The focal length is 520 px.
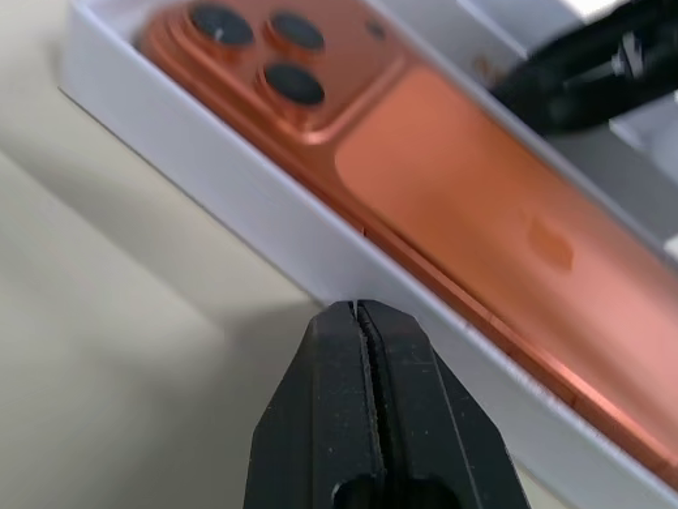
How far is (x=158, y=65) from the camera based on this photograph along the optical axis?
3.83 inches

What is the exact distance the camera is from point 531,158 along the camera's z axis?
0.507ft

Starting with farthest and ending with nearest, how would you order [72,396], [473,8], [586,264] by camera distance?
[473,8] > [586,264] > [72,396]

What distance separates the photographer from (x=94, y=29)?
92mm

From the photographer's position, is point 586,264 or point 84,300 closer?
point 84,300

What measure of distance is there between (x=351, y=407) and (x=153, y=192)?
6.3cm

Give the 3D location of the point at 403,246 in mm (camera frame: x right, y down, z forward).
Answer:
(12, -2, 101)

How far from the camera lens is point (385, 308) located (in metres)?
0.09

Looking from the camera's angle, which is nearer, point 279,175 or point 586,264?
point 279,175

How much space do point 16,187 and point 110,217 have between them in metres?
0.02

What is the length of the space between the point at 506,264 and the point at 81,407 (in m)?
0.09

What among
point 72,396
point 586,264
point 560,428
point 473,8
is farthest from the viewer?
point 473,8

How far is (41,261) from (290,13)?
0.251 ft

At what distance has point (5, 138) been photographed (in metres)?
0.09

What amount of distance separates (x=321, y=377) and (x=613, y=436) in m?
0.07

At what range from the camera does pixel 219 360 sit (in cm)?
8.8

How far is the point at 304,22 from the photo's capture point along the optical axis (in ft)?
0.40

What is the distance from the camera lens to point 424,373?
0.07m

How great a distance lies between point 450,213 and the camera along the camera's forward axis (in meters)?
0.12

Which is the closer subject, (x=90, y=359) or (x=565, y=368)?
(x=90, y=359)

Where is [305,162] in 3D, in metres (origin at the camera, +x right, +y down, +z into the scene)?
(-0.006, -0.018, 0.100)

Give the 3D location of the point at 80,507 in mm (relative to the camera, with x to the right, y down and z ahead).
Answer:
(-35, 35, 67)
